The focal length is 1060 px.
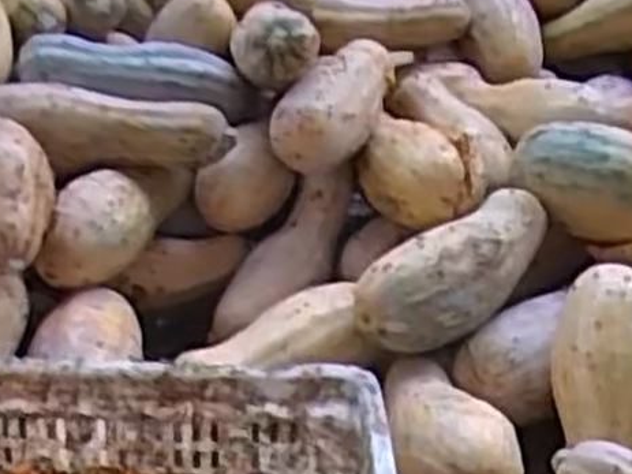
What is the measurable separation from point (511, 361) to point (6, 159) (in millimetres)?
571

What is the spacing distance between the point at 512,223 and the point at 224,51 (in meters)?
0.399

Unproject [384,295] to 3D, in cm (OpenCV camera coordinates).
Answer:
(7.3, 6.3, 114.3)

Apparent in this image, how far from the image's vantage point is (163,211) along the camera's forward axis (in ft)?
4.410

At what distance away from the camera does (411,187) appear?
4.080 feet

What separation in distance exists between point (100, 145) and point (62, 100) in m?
0.065

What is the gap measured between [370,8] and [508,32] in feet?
0.656

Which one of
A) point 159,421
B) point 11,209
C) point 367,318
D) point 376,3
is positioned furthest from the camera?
point 376,3

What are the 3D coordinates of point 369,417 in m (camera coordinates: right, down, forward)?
(0.042, 0.143, 0.846)

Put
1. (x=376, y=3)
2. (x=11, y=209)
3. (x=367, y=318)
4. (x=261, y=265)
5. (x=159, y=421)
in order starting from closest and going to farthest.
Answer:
1. (x=159, y=421)
2. (x=11, y=209)
3. (x=367, y=318)
4. (x=261, y=265)
5. (x=376, y=3)

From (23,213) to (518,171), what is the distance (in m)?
0.573

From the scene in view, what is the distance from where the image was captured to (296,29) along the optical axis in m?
1.160

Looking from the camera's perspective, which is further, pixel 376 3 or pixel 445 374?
pixel 376 3

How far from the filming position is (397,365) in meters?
1.193

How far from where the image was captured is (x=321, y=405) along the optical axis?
890mm

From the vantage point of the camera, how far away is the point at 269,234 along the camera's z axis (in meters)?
1.320

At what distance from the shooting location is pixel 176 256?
1.285 meters

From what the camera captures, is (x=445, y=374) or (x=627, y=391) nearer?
(x=627, y=391)

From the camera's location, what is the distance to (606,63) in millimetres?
1635

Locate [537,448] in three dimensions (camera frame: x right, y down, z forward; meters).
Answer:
(0.240, 0.229, 1.167)

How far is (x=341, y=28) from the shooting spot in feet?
4.850

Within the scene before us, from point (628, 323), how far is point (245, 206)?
1.564 feet

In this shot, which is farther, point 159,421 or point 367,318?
point 367,318
